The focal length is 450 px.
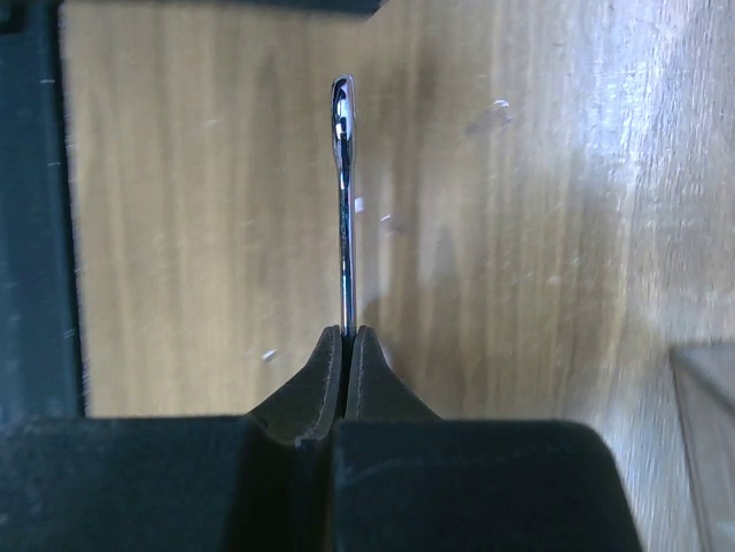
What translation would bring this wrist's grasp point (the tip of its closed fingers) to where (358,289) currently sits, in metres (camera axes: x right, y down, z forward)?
(0.002, -0.016, 0.015)

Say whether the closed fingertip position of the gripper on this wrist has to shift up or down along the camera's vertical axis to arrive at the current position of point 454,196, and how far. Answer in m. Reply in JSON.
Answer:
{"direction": "up", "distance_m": 0.046}

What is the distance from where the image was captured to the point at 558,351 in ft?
0.46

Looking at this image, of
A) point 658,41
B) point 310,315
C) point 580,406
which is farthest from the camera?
point 310,315

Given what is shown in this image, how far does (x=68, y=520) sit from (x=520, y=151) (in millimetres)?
137

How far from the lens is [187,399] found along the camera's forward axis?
204mm

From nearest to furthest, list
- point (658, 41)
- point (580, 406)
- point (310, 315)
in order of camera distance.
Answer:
point (658, 41)
point (580, 406)
point (310, 315)

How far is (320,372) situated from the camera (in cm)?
10.3

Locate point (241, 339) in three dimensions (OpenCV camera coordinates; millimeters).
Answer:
(-54, 25, 187)

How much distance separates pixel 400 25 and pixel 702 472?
16.5cm

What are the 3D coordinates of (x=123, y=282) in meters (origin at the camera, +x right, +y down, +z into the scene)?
(-0.116, 0.002, 0.209)

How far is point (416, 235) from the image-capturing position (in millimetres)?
153

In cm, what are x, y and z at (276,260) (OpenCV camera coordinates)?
(-3.7, -0.7, 17.5)

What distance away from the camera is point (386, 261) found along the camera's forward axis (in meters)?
0.16

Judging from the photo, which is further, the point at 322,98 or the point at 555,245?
the point at 322,98

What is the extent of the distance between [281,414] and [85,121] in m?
0.20

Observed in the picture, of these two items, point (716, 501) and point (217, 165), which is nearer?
point (716, 501)

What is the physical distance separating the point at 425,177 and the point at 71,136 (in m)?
0.17

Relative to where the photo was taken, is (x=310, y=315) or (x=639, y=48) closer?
(x=639, y=48)

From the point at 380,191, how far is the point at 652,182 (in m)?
0.08

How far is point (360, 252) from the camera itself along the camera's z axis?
0.16m

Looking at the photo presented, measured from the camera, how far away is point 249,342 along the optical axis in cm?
18.6

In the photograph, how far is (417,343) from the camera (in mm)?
158

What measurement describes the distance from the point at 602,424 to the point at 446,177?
0.301ft

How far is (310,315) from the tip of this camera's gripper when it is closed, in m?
0.03

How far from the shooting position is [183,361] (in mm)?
202

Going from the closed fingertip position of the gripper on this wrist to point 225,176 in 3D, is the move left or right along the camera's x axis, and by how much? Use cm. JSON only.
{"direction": "left", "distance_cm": 5.2}
